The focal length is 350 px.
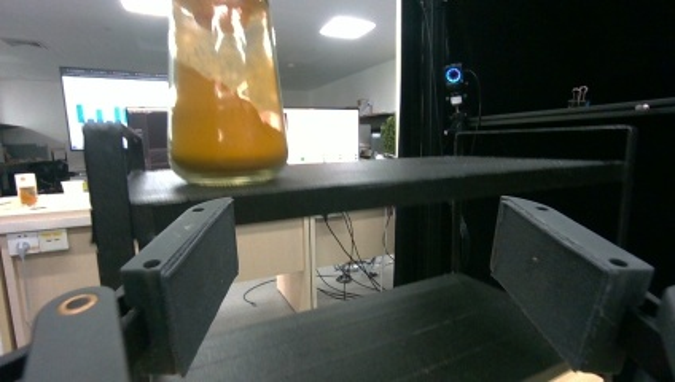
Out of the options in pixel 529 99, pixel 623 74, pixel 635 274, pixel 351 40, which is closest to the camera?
pixel 635 274

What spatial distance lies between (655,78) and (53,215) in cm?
177.5

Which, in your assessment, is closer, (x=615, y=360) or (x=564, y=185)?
(x=615, y=360)

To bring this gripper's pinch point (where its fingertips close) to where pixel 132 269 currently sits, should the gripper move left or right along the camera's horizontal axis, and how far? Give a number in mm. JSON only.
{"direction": "left", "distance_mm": 47}

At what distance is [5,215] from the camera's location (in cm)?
114.6

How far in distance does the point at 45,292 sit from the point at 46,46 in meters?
4.01

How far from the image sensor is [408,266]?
1.36 meters

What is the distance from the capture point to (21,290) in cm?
116.4

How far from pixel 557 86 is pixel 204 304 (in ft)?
3.77

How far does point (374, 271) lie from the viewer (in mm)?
2279

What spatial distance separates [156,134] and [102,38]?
3026mm

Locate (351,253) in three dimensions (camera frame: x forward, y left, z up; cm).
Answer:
(162.7, -6.3, -29.2)

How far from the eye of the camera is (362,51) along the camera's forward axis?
3.96m

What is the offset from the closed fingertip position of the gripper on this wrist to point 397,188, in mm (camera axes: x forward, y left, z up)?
(73, -22, 9)

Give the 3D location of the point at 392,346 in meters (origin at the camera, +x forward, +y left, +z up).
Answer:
(0.293, -0.047, -0.131)

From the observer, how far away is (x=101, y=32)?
3562 mm

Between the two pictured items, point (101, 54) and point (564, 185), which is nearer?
point (564, 185)

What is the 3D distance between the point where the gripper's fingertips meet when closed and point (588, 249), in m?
0.06

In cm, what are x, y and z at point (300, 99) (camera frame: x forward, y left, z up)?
(543.7, 58.9, 145.0)

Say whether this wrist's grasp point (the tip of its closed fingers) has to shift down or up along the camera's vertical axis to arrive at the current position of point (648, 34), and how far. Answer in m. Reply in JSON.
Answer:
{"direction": "up", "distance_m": 0.370}

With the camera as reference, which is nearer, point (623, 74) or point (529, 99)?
point (623, 74)

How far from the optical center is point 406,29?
4.018 feet

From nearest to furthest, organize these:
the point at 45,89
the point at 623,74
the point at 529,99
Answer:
the point at 623,74
the point at 529,99
the point at 45,89

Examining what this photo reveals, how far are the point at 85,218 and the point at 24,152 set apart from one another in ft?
15.04

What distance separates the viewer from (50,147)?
4533 millimetres

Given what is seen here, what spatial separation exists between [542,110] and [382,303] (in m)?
0.92

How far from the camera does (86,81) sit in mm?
3344
